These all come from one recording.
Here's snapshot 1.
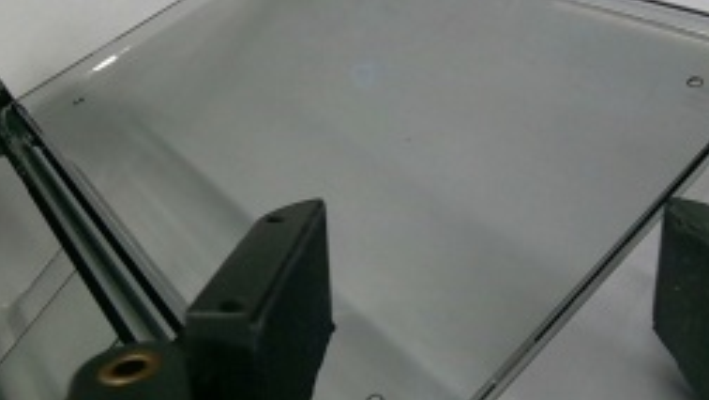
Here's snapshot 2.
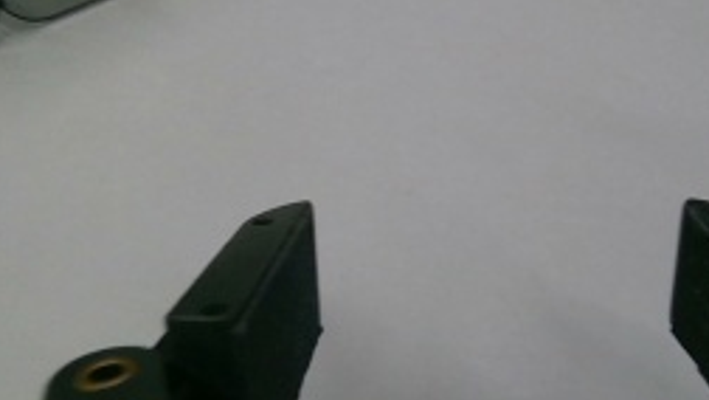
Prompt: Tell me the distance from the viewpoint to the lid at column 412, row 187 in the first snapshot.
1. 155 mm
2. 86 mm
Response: 1. 155 mm

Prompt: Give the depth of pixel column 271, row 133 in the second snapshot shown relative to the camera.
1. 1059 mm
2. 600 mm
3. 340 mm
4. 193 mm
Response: 4. 193 mm

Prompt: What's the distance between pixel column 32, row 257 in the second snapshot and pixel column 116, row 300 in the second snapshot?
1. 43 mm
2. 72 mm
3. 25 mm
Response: 3. 25 mm

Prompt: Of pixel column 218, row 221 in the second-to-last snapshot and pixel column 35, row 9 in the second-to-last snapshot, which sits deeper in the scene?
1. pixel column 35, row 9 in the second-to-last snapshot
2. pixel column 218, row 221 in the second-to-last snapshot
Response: 1. pixel column 35, row 9 in the second-to-last snapshot

